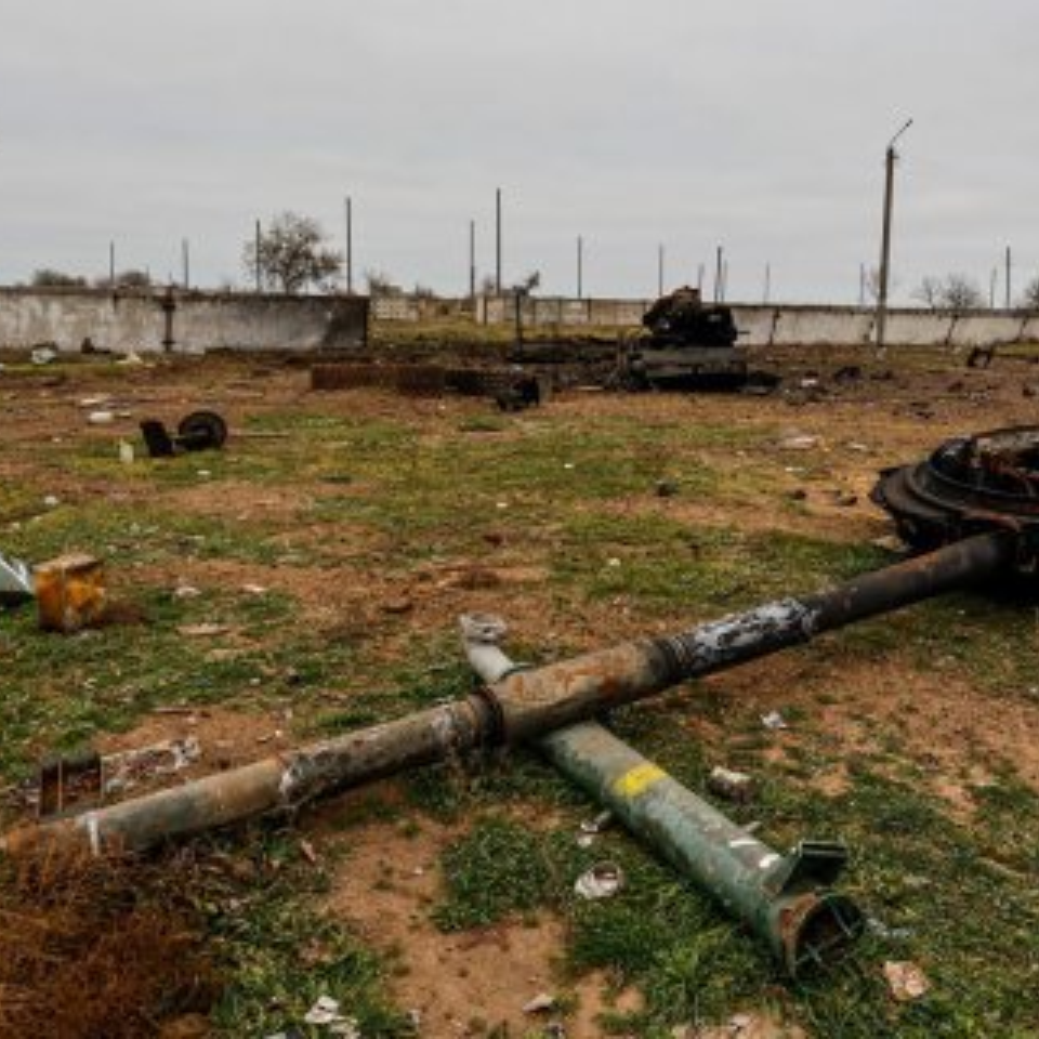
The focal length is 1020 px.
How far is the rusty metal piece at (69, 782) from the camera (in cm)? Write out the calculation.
Edges: (99, 752), (39, 815)
Actual span ~ 23.2 cm
Span in the image = sqrt((99 - 39)**2 + (815 - 752)**2) = 87 px
Distance from the camera = focal length * actual span / span in the image = 1020 * 23.2 / 87 = 272.0 cm
